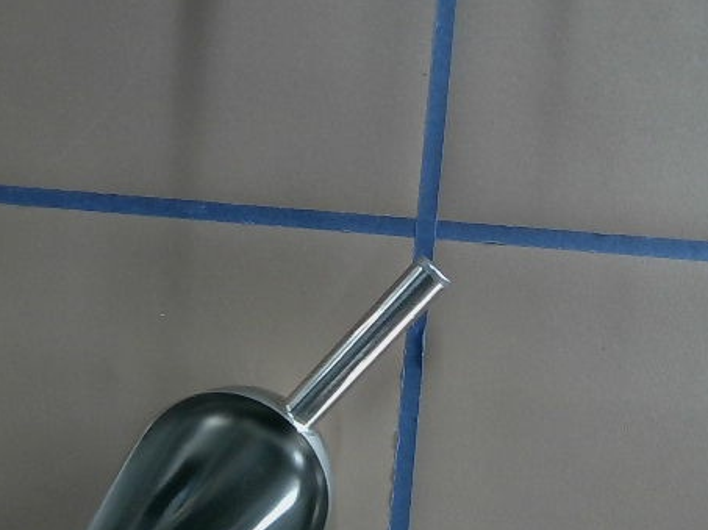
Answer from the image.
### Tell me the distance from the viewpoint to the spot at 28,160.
0.392 m

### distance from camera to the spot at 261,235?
0.382 m

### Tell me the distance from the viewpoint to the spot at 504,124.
0.376 m

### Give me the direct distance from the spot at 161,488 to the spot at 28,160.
0.188 m

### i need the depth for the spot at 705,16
0.371 m

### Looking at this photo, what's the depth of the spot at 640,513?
0.361 m

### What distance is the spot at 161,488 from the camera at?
0.346 m

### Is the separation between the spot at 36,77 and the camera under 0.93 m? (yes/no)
Yes

